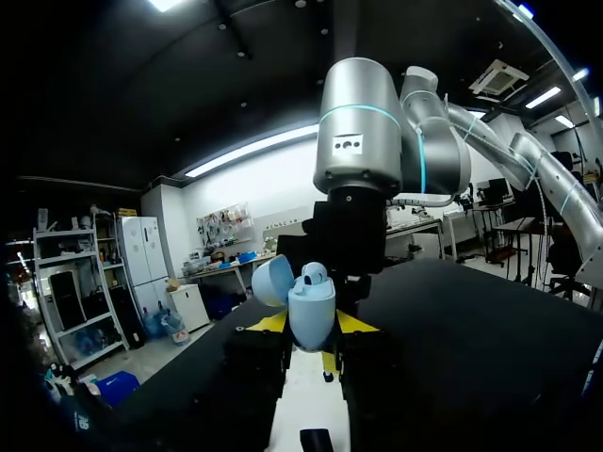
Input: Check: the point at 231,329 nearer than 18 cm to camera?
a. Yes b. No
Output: b.
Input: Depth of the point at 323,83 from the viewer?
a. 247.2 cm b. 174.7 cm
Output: a.
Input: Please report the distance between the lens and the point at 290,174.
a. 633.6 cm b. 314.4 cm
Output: b.
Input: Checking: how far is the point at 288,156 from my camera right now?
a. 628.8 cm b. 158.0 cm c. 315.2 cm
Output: c.
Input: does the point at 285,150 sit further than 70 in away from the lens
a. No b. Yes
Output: b.
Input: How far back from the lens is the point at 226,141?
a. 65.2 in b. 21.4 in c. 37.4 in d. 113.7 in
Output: d.
